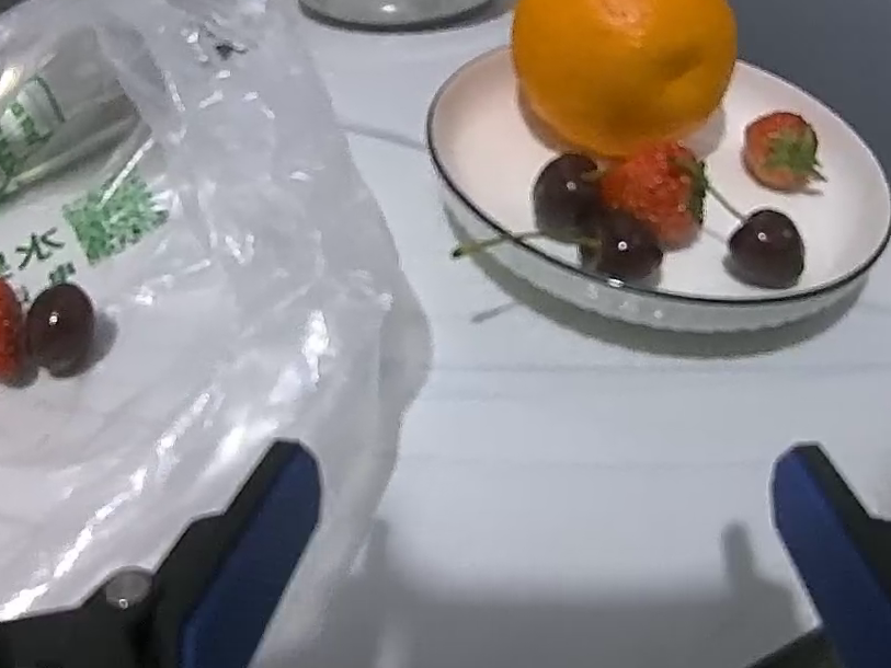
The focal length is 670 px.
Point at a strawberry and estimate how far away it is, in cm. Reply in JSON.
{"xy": [778, 140], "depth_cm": 26.0}
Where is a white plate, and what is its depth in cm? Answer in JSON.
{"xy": [487, 150], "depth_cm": 26.9}
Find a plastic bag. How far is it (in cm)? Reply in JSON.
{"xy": [127, 170], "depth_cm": 24.6}
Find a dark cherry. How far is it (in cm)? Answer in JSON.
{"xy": [766, 254], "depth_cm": 21.6}
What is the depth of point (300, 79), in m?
0.19
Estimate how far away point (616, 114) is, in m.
0.24
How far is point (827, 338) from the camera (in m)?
0.23
